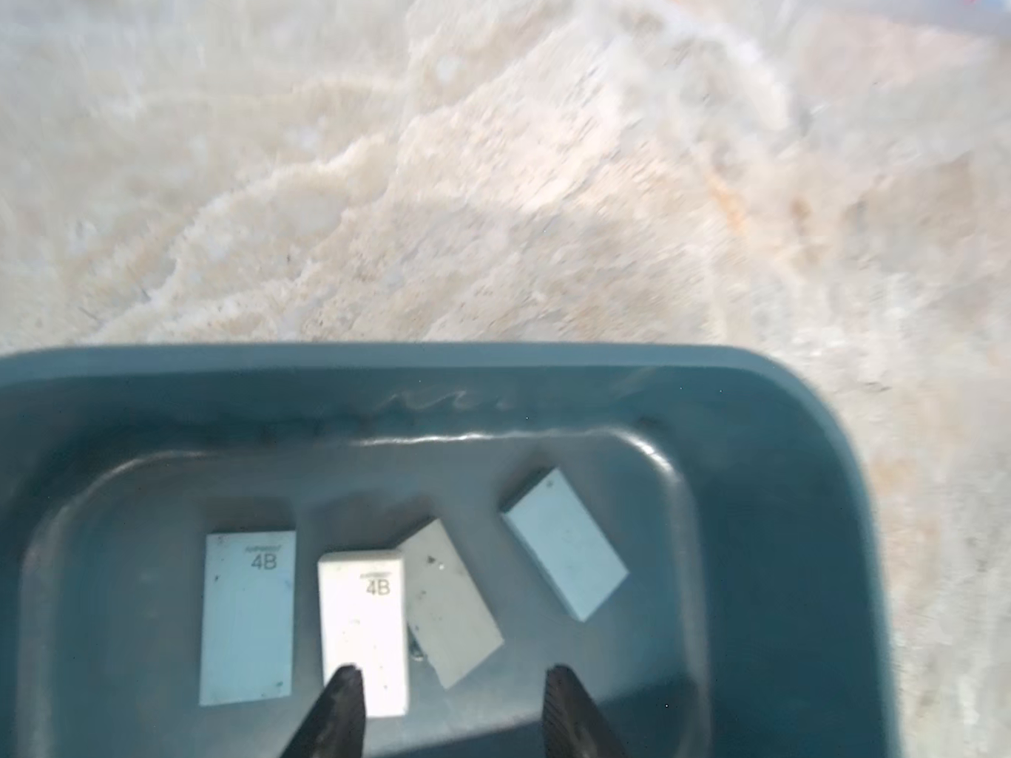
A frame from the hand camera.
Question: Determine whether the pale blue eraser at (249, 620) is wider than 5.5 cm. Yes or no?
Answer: no

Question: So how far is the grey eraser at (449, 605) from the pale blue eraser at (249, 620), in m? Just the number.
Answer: 0.059

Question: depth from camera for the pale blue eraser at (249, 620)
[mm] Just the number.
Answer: 142

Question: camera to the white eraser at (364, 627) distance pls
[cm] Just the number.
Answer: 14.5

